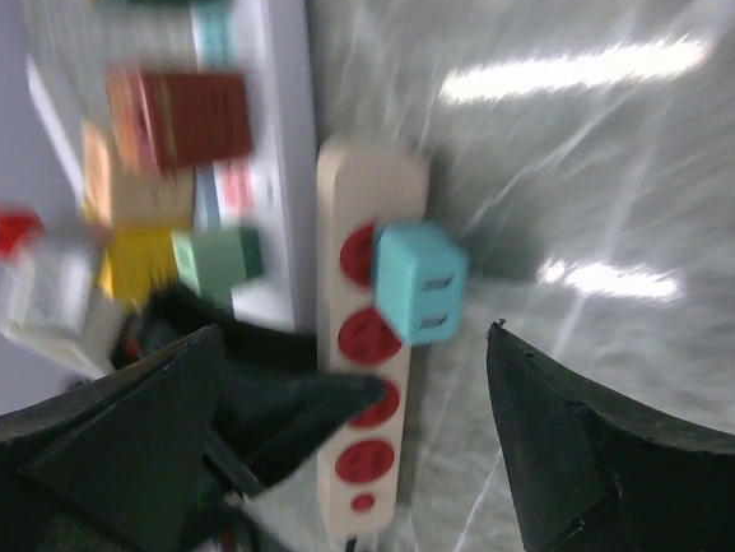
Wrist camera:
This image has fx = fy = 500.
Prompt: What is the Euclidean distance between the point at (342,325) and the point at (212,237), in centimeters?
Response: 10.4

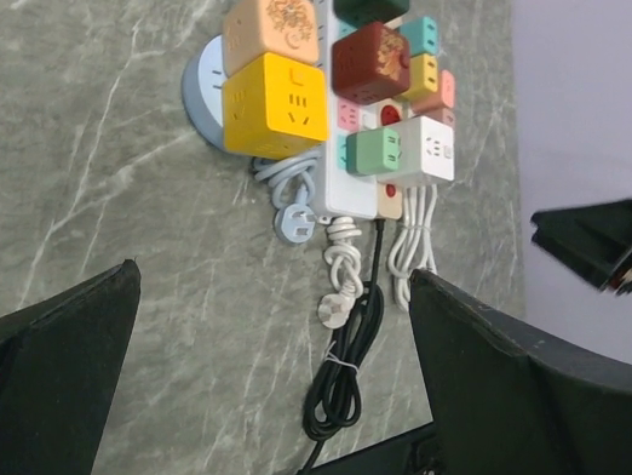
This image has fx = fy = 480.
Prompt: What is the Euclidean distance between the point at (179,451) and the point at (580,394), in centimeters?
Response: 36.6

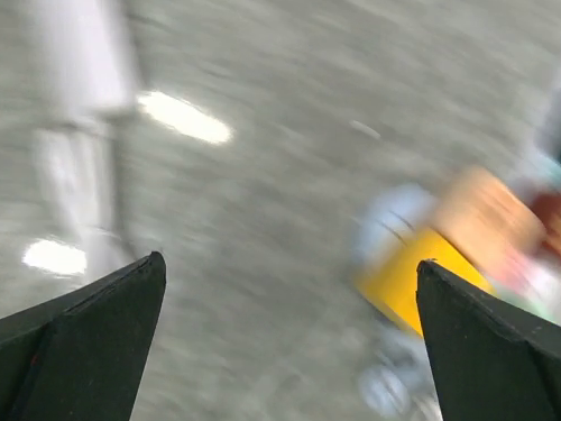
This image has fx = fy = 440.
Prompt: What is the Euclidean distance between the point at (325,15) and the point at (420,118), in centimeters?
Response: 11.6

